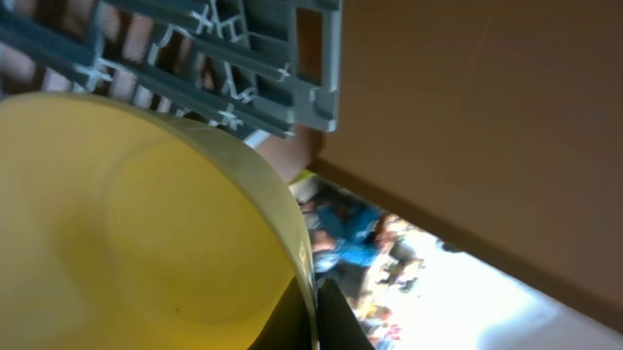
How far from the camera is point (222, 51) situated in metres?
0.232

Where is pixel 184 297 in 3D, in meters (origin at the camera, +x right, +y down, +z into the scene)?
(-0.054, 0.052, 0.137)

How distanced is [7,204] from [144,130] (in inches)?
1.94

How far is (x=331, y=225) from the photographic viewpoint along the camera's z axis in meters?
2.403

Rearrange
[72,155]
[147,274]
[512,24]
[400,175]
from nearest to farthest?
[72,155]
[147,274]
[512,24]
[400,175]

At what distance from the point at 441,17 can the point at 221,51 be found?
0.757 feet

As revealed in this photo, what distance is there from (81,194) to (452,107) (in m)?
0.369

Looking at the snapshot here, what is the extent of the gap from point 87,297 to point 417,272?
2567mm

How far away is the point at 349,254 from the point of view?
7.473 feet

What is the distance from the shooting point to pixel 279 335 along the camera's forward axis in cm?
6.1

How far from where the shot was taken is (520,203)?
0.395 meters

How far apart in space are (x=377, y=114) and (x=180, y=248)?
36.2cm

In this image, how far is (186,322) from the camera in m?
0.138

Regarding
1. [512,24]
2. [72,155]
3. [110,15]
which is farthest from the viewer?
[512,24]

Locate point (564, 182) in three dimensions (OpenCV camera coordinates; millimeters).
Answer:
(274, 9, 350)

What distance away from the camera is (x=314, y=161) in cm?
55.9

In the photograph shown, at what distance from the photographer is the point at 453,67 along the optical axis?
1.147 feet

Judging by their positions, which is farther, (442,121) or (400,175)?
(400,175)

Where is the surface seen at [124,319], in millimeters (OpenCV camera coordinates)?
(-79, 61, 134)

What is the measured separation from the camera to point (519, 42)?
0.988 feet

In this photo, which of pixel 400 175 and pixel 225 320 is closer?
pixel 225 320

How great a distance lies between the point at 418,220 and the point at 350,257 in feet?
6.081

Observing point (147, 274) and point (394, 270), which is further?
point (394, 270)
